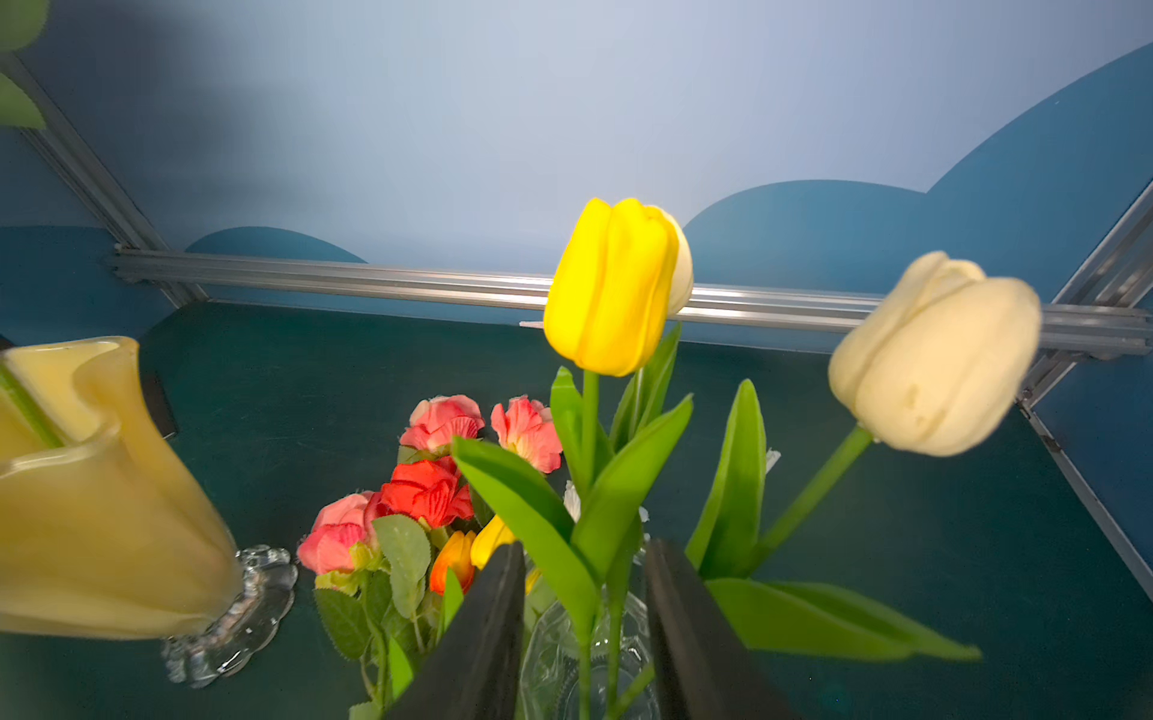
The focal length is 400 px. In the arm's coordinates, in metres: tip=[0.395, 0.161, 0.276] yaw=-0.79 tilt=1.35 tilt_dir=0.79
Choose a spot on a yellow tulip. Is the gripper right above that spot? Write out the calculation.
Yellow tulip: at (614, 287)
Going straight down, the gripper lands: below the picture
Error right in the picture ≈ 0.012 m
Error up in the picture ≈ 0.058 m
Picture right, in the arm's axes = (cos(yaw), sin(yaw)) = (cos(-0.79), sin(-0.79)) = (0.704, -0.710)
Picture up, in the arm's axes = (-sin(yaw), cos(yaw)) = (0.710, 0.704)
Move = error right · picture right + error up · picture up = 0.012 · (0.704, -0.710) + 0.058 · (0.710, 0.704) = (0.050, 0.032) m
New position = tip + move = (0.395, 0.161) + (0.050, 0.032) = (0.445, 0.193) m
Distance to move = √(0.050² + 0.032²) = 0.059 m
Lined up (within 0.02 m)? 0.059 ≥ 0.02, so no
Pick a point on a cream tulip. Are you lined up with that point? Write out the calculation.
Cream tulip: at (935, 356)
Going straight down, the gripper lands: below the picture
Error right in the picture ≈ 0.084 m
Error up in the picture ≈ 0.028 m
Picture right, in the arm's axes = (cos(yaw), sin(yaw)) = (cos(-0.79), sin(-0.79)) = (0.704, -0.710)
Picture up, in the arm's axes = (-sin(yaw), cos(yaw)) = (0.710, 0.704)
Move = error right · picture right + error up · picture up = 0.084 · (0.704, -0.710) + 0.028 · (0.710, 0.704) = (0.079, -0.040) m
New position = tip + move = (0.395, 0.161) + (0.079, -0.040) = (0.474, 0.121) m
Distance to move = √(0.079² + (-0.040)²) = 0.089 m
Lined up (within 0.02 m)? 0.089 ≥ 0.02, so no
